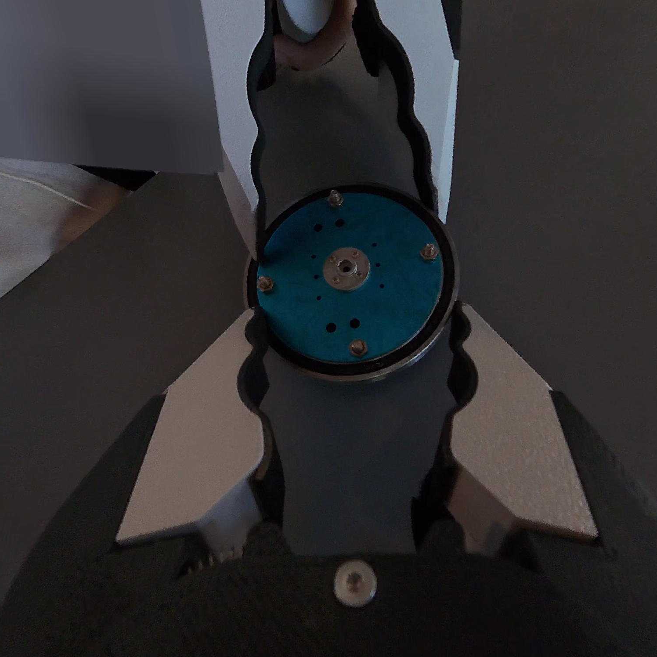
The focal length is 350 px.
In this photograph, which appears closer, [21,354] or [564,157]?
[564,157]

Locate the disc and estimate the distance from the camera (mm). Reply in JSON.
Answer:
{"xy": [352, 276], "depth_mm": 146}

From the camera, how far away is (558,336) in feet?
0.493

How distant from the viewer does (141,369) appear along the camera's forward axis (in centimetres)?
18.8

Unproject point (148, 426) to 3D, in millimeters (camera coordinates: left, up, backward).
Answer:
(40, -22, -84)

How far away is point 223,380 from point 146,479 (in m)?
0.030

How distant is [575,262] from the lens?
0.159 m

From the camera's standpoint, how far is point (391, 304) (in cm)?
14.1

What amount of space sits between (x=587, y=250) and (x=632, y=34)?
0.144 metres

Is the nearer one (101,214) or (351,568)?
(351,568)

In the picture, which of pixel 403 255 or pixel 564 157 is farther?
pixel 564 157

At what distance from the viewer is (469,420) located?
0.078 metres

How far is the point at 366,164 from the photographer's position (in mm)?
201

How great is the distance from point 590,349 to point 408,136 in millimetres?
123

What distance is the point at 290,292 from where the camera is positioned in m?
0.151

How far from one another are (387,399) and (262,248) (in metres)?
0.086

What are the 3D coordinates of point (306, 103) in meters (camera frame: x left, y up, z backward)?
(0.012, 0.139, -0.224)

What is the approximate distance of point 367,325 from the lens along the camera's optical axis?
14.0cm
